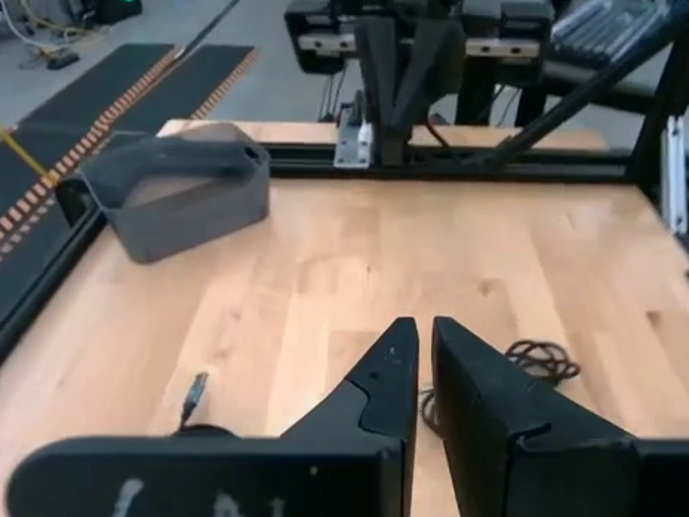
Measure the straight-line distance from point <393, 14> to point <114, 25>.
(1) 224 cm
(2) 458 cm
2
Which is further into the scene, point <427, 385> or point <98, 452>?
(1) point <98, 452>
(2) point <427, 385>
2
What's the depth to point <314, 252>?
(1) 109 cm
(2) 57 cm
2
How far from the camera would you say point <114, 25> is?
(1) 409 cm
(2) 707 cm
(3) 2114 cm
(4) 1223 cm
1
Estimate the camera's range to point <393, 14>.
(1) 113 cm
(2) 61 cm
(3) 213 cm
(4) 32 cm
4
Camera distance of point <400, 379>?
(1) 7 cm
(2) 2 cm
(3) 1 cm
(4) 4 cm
1
